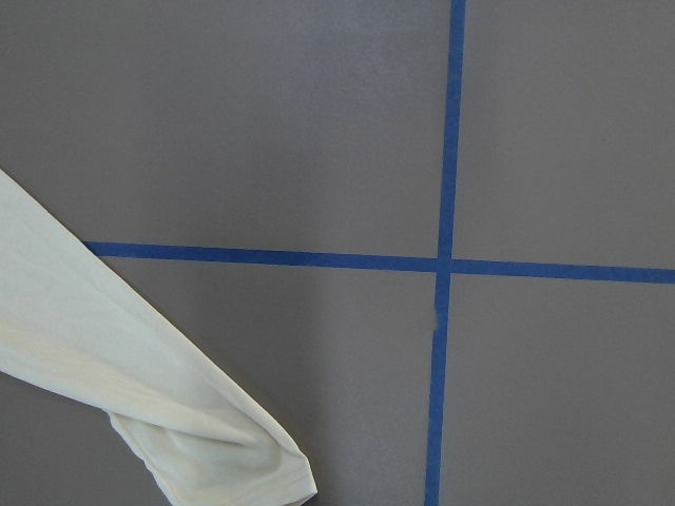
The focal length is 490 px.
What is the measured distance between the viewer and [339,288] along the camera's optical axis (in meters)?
0.343

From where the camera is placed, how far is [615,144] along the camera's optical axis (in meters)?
0.334

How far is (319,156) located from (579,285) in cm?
20.1

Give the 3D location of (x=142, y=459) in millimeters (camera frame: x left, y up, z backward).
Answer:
(140, -148, -347)

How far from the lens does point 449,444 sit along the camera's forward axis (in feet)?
1.120

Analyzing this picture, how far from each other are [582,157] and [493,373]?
0.530 ft

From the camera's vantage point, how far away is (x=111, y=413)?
346 millimetres

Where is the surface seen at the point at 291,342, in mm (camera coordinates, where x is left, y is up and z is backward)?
(33, -64, -345)

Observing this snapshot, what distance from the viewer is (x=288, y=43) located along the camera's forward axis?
34.2 cm

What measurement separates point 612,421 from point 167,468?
1.028ft

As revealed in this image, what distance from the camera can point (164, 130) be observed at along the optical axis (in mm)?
346

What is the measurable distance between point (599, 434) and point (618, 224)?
0.482 ft

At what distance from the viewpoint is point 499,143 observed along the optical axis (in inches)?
13.28

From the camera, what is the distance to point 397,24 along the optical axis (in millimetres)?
339

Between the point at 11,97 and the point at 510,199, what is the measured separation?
14.32 inches

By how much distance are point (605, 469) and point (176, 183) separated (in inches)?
14.23

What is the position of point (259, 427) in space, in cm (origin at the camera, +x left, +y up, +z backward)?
(5.5, -12.3, -34.0)

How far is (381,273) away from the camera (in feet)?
1.120
